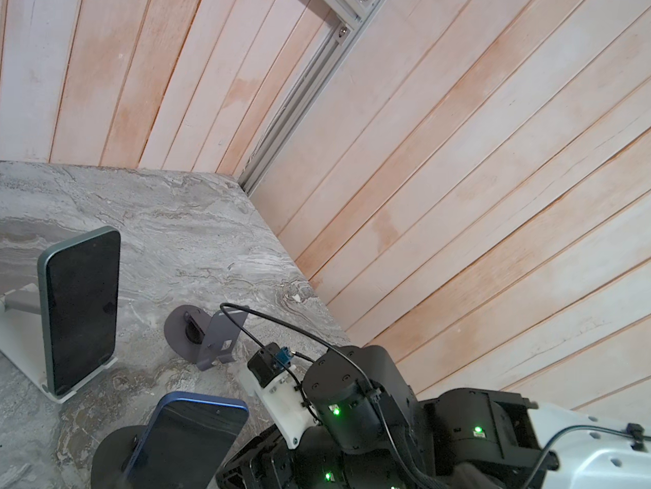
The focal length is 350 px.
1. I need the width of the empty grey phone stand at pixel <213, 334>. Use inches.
4in
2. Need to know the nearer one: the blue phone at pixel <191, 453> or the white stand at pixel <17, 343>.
the blue phone
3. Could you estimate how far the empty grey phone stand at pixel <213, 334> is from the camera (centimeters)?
47cm
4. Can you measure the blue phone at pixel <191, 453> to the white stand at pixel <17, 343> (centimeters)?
21cm
